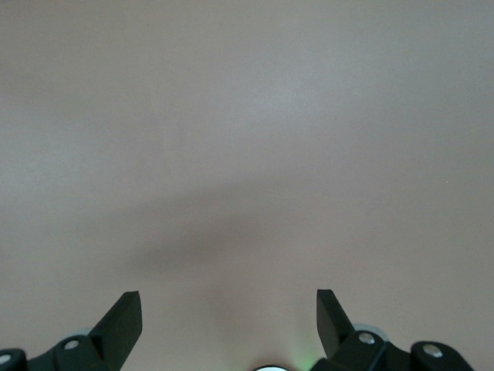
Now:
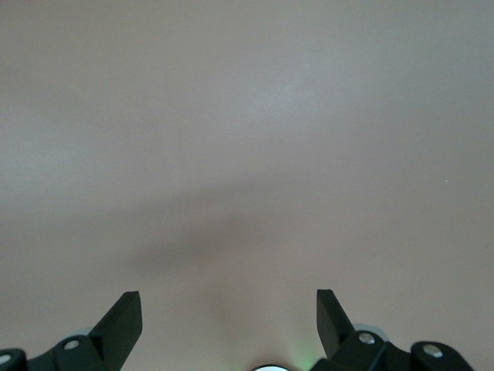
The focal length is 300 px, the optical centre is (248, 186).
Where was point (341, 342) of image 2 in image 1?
on the gripper
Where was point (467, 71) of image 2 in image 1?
[467, 72]
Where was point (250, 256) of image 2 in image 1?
[251, 257]
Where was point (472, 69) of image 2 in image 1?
[473, 71]
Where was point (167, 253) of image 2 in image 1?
[167, 253]
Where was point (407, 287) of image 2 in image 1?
[408, 288]
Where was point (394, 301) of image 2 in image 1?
[394, 301]
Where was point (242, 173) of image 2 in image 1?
[243, 173]
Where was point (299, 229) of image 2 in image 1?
[299, 230]
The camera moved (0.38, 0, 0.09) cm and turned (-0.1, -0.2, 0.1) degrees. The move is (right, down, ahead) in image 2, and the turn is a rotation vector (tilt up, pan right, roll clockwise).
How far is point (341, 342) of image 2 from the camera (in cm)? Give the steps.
Match in image 1: it moves with the camera, so can't triangulate
Estimated depth: about 11.4 cm
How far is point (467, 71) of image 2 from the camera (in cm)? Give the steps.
Match in image 1: (467, 72)
Lens distortion: small
Without the rotation = (467, 72) rotated by (0.1, 0.2, -0.1) degrees = (469, 71)
Shift in x = 469 - 467 = 2 px, too small to triangulate
Estimated depth: about 59.4 cm
